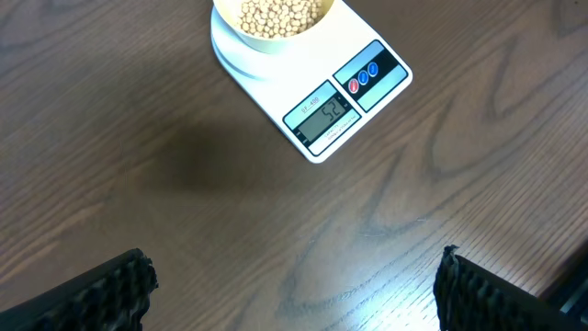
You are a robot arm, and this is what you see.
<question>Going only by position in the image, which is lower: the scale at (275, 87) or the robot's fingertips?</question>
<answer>the robot's fingertips</answer>
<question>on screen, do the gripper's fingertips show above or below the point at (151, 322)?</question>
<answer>above</answer>
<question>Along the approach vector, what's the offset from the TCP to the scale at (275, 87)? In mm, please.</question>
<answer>approx. 254 millimeters</answer>
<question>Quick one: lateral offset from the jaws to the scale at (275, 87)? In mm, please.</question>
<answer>22 millimeters to the left</answer>
